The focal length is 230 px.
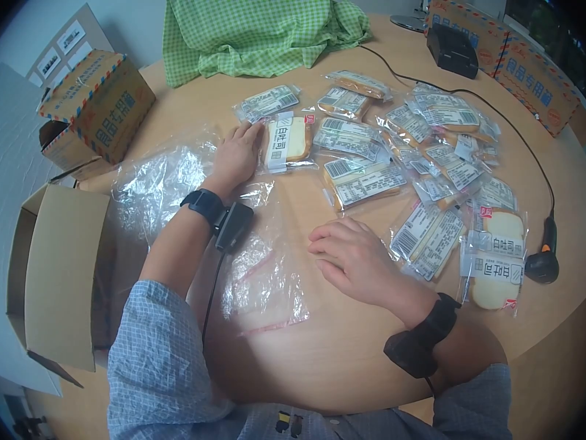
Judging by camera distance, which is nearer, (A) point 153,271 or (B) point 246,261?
(A) point 153,271

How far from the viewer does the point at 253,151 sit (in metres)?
0.355

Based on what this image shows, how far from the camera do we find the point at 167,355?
0.156m

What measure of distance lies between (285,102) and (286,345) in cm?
41.7

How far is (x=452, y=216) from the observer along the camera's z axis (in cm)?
26.6

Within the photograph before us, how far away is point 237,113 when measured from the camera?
0.420 m

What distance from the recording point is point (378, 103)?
37.4 centimetres

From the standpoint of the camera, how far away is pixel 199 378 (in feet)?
0.562

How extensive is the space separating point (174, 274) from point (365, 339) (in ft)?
0.798

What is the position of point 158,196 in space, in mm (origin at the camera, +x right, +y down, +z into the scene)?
(-246, -44, 358)

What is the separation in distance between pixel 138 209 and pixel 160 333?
27.2cm

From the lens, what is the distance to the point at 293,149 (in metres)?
0.340

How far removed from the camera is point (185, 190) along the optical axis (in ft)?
1.197

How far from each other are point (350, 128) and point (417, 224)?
0.613ft

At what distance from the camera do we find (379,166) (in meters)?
0.315

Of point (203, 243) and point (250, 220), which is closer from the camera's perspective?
point (203, 243)

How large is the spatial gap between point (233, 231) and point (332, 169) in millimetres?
168

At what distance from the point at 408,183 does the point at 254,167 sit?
24.2cm

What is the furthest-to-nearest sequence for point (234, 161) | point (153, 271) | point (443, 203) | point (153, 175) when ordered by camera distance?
point (153, 175), point (234, 161), point (443, 203), point (153, 271)

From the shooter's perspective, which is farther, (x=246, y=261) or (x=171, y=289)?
(x=246, y=261)

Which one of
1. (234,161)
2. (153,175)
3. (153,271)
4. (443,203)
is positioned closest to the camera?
(153,271)

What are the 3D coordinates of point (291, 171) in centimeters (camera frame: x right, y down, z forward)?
(-0.2, -7.6, 34.7)

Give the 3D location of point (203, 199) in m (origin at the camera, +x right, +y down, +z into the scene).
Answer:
(-0.118, -0.027, 0.280)
